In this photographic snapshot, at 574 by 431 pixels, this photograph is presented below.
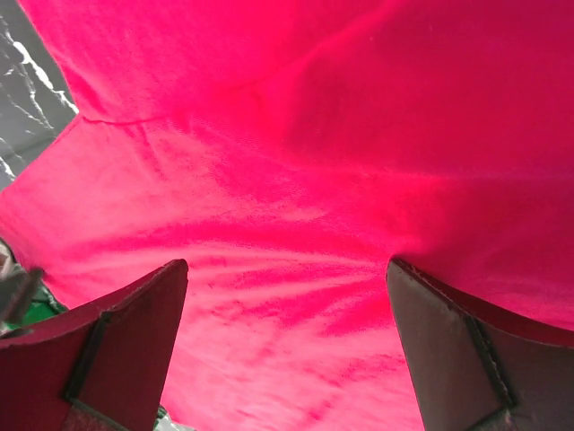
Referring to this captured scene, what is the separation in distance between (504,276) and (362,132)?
0.073 m

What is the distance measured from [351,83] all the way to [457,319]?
0.255 ft

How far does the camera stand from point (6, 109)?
0.253 meters

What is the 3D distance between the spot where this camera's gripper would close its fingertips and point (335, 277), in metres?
0.036

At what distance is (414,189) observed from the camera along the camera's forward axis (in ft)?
0.410

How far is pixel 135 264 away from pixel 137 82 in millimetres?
174

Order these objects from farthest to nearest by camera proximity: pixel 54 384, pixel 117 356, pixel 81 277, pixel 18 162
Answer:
pixel 81 277, pixel 18 162, pixel 117 356, pixel 54 384

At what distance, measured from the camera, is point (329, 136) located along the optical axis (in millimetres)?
130

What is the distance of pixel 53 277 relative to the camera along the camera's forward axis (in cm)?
46.3

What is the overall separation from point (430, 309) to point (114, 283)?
1.092ft

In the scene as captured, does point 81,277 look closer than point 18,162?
No

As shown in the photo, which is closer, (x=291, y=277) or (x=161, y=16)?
(x=161, y=16)

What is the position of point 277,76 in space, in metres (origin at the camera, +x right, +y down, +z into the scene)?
(-0.005, -0.052, 0.127)

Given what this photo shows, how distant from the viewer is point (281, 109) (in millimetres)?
134

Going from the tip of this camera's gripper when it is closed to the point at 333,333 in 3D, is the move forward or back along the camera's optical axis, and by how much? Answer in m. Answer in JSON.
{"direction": "forward", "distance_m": 0.055}

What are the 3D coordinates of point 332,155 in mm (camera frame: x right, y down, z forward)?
(16, -24, 134)

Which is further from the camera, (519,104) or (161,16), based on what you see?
(161,16)

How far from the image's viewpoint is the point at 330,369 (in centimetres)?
23.0

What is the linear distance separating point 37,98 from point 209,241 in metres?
0.145

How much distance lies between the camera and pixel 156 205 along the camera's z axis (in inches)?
8.82

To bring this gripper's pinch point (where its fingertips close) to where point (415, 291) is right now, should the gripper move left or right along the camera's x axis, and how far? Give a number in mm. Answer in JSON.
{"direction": "right", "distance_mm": 44}

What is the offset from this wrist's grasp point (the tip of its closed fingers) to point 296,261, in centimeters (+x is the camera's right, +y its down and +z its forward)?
(0.5, 0.2, 3.3)

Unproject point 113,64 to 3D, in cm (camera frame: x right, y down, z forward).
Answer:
(-8.4, -7.4, 16.6)

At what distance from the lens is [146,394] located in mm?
107

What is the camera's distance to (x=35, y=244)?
41.9cm

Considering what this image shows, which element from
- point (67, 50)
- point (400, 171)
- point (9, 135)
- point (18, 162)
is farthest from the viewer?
point (18, 162)
